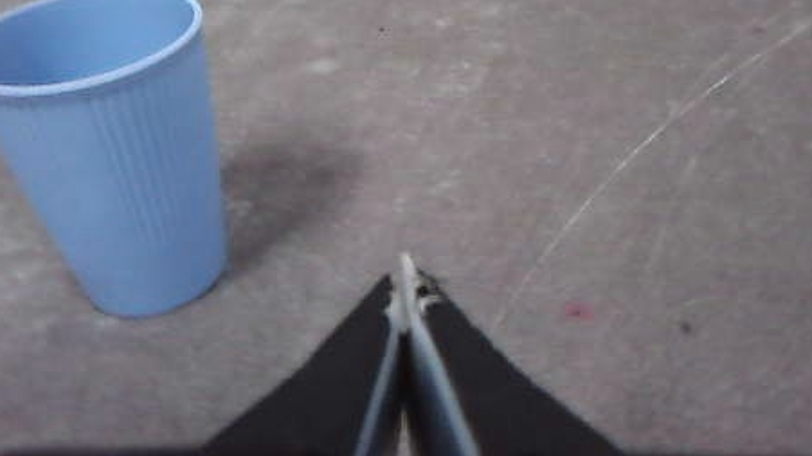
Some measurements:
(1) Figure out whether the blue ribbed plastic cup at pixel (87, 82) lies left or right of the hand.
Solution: Left.
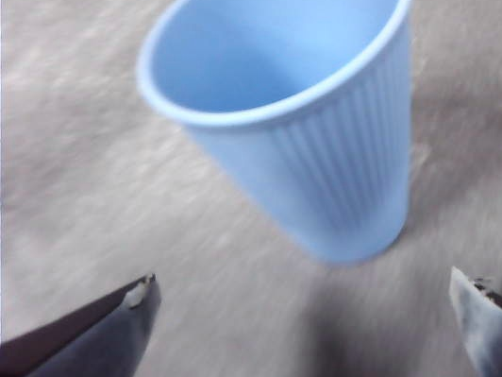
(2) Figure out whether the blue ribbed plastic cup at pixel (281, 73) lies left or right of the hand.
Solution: Left.
